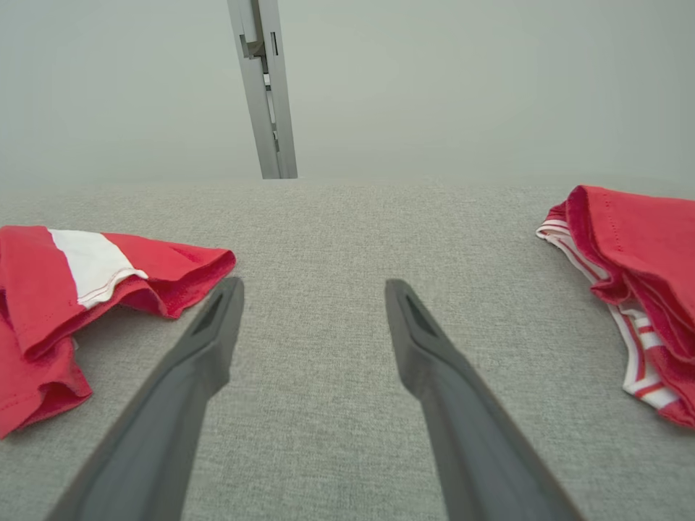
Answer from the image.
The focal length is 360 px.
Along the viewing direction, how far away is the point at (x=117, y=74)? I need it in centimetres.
61.9 centimetres

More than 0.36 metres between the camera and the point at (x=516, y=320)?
No

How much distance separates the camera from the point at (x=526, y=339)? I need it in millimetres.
216 millimetres

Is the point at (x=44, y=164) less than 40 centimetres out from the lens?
No

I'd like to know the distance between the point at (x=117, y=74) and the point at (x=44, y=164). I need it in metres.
0.310 metres

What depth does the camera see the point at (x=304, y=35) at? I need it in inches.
23.1 inches

